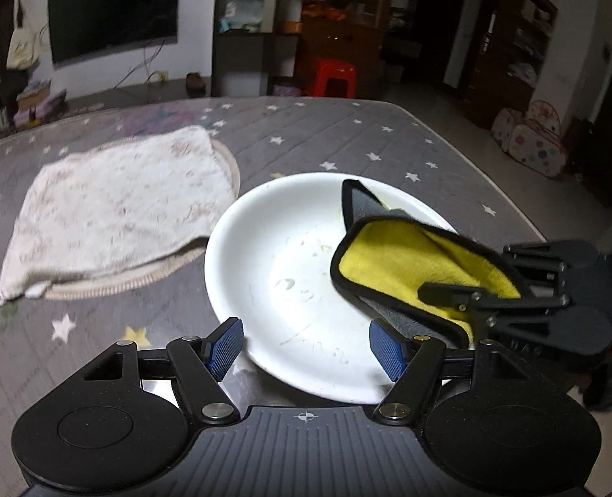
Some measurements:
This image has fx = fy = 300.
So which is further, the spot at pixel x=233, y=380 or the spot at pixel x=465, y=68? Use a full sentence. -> Between the spot at pixel x=233, y=380 and the spot at pixel x=465, y=68, the greater distance from the camera belongs to the spot at pixel x=465, y=68.
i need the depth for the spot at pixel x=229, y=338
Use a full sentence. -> The photo places the spot at pixel x=229, y=338 at a depth of 4.7 inches.
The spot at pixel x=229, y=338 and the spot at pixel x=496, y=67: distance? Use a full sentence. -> The real-world distance between the spot at pixel x=229, y=338 and the spot at pixel x=496, y=67 is approximately 163.6 inches.
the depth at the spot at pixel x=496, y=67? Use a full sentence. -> The range from the camera to the spot at pixel x=496, y=67 is 104.4 inches.
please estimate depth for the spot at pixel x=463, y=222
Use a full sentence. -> The distance from the camera to the spot at pixel x=463, y=222 is 13.9 inches.
